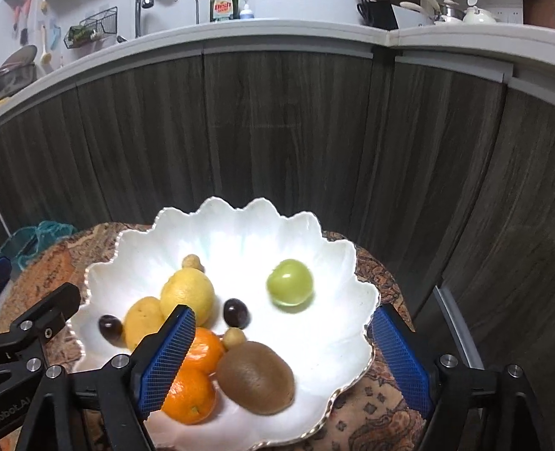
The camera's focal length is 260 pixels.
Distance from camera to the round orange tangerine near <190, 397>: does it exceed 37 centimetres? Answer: No.
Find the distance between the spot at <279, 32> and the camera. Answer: 45.9 centimetres.
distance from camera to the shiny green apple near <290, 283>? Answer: 23.8 centimetres.
